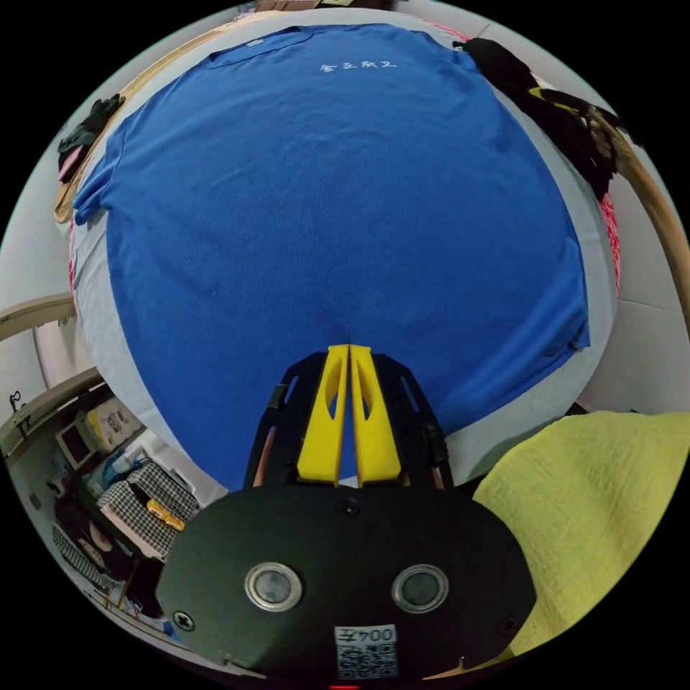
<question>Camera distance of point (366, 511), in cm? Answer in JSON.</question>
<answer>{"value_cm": 4.5}</answer>
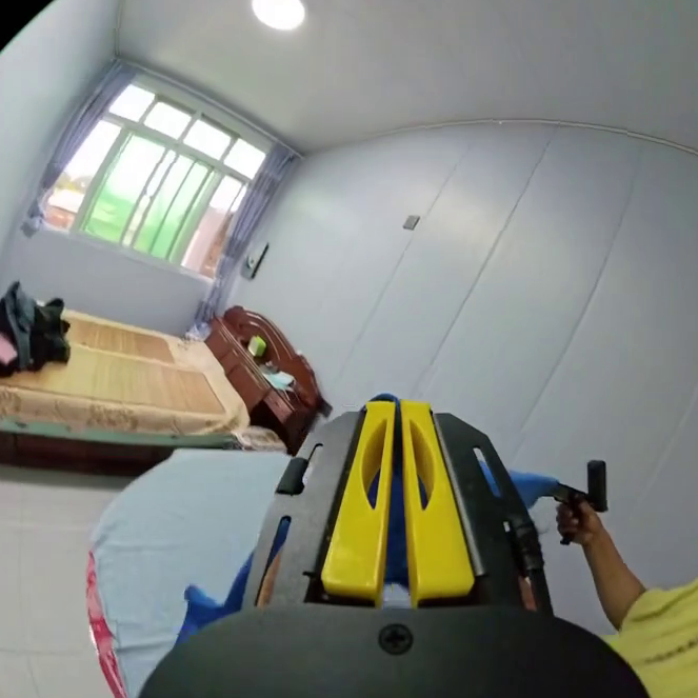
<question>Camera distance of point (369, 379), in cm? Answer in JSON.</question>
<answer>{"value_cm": 163.2}</answer>
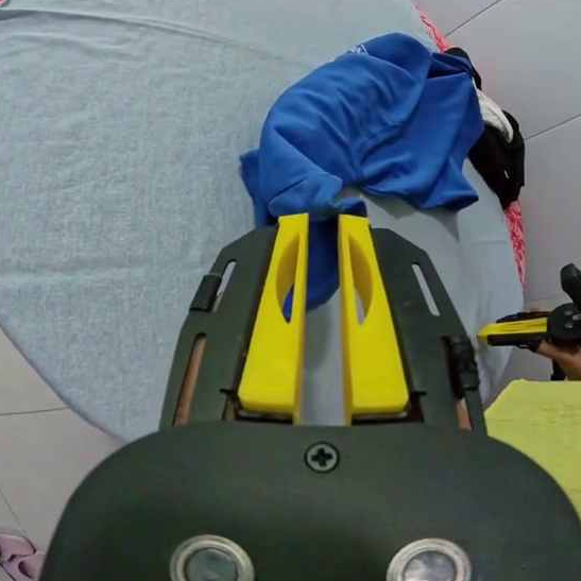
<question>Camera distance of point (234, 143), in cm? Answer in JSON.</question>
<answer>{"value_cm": 27.2}</answer>
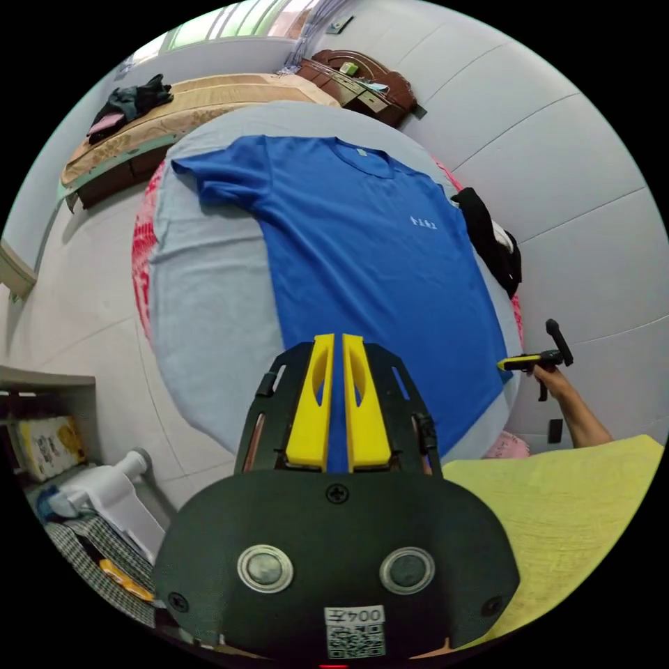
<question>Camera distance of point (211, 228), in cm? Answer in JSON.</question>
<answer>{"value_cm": 20.9}</answer>
